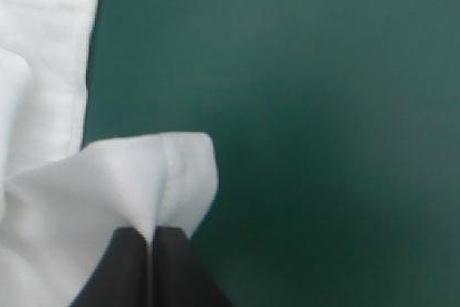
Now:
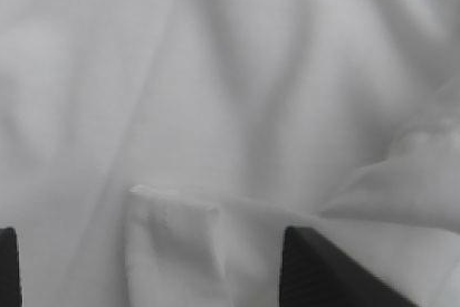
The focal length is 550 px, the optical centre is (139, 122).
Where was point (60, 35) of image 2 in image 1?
out of view
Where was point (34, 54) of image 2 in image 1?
out of view
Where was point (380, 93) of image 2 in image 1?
out of view
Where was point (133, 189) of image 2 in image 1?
out of view
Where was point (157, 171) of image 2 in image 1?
out of view
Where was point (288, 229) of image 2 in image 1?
on the gripper
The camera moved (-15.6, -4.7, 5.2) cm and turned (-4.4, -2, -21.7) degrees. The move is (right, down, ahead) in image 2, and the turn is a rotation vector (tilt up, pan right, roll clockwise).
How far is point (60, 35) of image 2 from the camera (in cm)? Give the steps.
Same point in image 1: out of view, so can't triangulate
Depth by eye ~ 18.7 cm
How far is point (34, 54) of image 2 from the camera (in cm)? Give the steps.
Same point in image 1: out of view, so can't triangulate
Depth by eye ~ 19.0 cm
